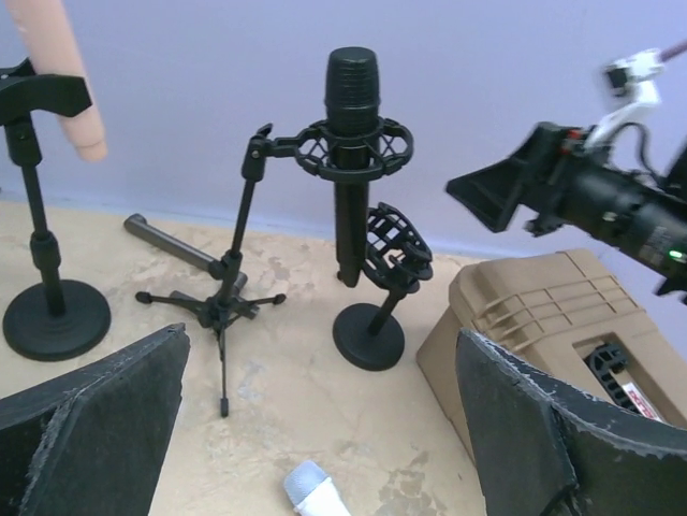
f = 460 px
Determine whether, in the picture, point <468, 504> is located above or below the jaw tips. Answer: below
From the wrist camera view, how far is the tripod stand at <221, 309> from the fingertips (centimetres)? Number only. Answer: 43.0
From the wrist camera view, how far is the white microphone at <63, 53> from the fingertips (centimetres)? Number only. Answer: 31.9
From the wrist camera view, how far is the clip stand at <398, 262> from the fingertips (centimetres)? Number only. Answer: 35.7
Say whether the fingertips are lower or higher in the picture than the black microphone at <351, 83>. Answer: lower
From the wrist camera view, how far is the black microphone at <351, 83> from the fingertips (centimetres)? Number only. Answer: 25.3
